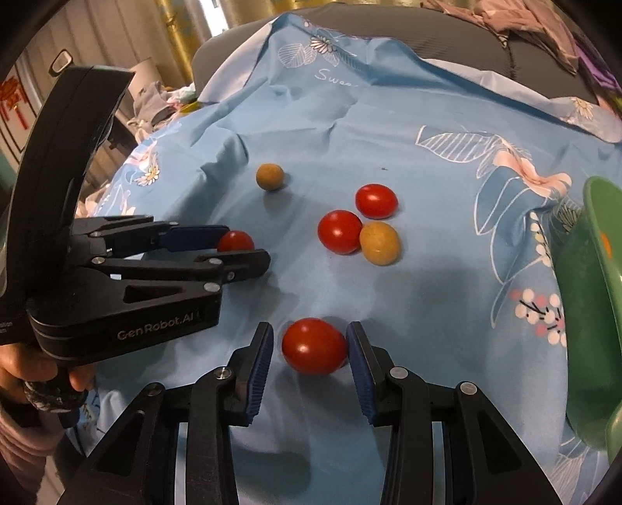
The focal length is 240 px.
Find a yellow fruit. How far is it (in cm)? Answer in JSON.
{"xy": [381, 246], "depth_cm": 13.3}
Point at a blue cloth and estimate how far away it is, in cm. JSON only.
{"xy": [486, 174], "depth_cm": 15.5}
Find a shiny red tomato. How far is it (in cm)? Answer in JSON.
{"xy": [314, 348], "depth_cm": 10.4}
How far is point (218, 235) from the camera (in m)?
0.169
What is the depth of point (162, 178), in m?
0.263
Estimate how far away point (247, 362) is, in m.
0.083
